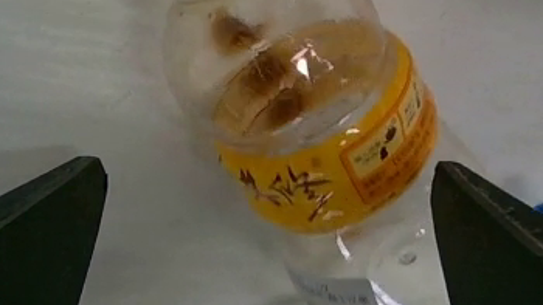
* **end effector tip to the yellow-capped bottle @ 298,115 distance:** 1.9cm
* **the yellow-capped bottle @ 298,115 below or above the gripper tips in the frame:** above
